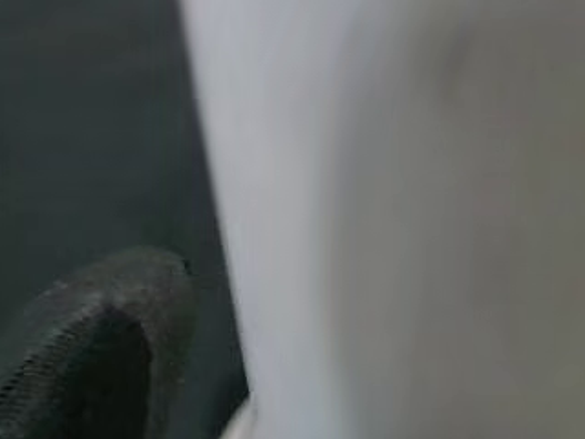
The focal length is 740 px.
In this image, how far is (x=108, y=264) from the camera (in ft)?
0.326

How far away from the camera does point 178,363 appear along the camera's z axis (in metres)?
0.094

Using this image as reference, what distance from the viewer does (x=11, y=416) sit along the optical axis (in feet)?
0.217

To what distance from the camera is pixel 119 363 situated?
3.08 inches

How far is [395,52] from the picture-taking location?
42 millimetres

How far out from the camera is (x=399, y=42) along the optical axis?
4.2 centimetres

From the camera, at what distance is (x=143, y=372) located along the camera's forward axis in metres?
0.084

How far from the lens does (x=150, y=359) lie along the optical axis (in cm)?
8.5

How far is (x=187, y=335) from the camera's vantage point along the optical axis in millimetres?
95
